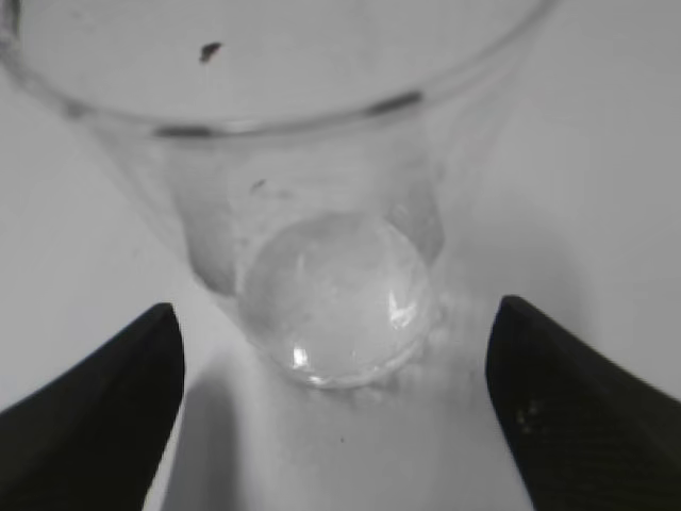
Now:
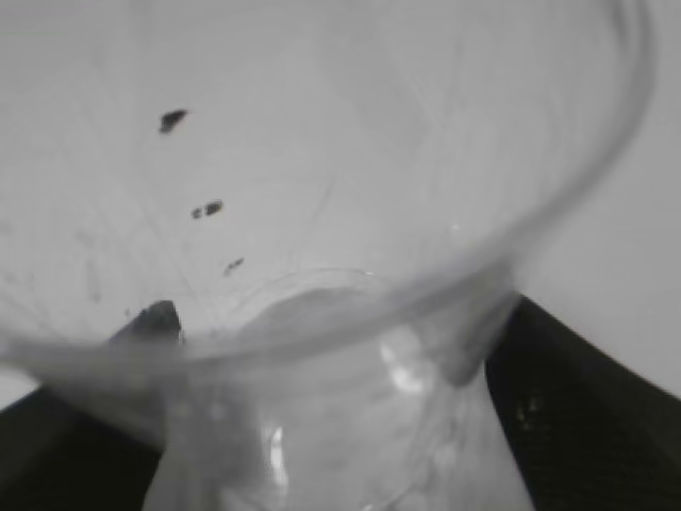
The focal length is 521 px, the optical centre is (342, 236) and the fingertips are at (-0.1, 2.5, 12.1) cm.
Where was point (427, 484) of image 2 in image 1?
[423, 357]
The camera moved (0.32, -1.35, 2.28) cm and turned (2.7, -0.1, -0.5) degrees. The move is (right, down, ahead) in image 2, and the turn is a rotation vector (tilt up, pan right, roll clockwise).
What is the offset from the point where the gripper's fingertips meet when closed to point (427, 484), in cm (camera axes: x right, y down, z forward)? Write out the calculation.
Match in image 1: (423, 357)
Lens distortion: small
Without the rotation = (423, 357) rotated by (-2.7, 0.1, 0.5) degrees = (424, 384)
Shift in y = 384 − 484 = -100 px
Pixels from centre = 384 − 236 = 148 px
Depth = (focal length × move down − pixels from centre × move ahead) ÷ shift = (521 × (-1.35) − 148 × 2.28) ÷ (-100) = (-703.35 − 337.44) ÷ (-100) = -1040.79 ÷ (-100) = 10.4 cm
Right of the camera = (x − centre x) × depth ÷ focal length = (427 − 342) × 10.4 ÷ 521 = 1.7 cm
Down from the camera = (y − centre y) × depth ÷ focal length = (484 − 236) × 10.4 ÷ 521 = 5.0 cm
Offset = (right, down, depth) − fingertips = (1.7, 5.0, 10.4) − (-0.1, 2.5, 12.1) = (1.8, 2.5, -1.7) cm
Would the fingertips close on that exact spot? maybe
